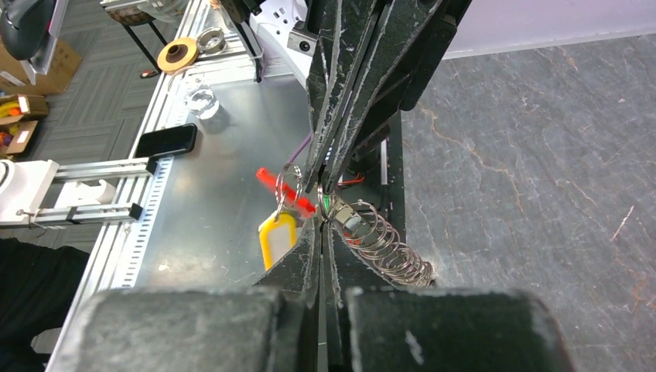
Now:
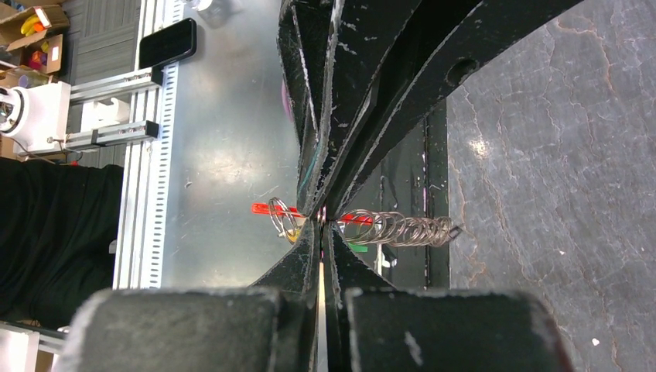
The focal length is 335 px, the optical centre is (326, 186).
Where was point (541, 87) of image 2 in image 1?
[474, 205]
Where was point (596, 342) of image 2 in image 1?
out of view
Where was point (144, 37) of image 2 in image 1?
[144, 133]
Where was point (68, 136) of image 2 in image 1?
[41, 210]
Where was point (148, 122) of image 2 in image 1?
[133, 205]
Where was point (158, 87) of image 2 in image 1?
[149, 175]
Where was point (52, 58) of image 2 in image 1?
[18, 140]
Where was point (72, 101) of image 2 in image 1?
[55, 178]
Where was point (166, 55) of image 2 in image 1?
[163, 149]
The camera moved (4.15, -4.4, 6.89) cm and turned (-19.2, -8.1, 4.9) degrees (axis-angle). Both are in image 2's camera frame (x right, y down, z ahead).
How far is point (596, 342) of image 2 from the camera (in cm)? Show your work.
Match in image 1: out of view, so can't triangulate
Depth ≈ 36.2 cm
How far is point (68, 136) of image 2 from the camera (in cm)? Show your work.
Match in image 1: (41, 210)
Lens distortion: small
Without the rotation = (41, 210) rotated by (19.2, 8.1, -4.9) degrees = (108, 120)
Shift in x = 108 − 68 = 40 px
Pixels from centre = 108 − 326 = -218 px
Depth = (focal length × move right − pixels from centre × move ahead) / shift = (335 × 4.15 − (-218) × 6.89) / 40 = (1390.25 − (-1502.02)) / 40 = 2892.27 / 40 = 72.3 cm
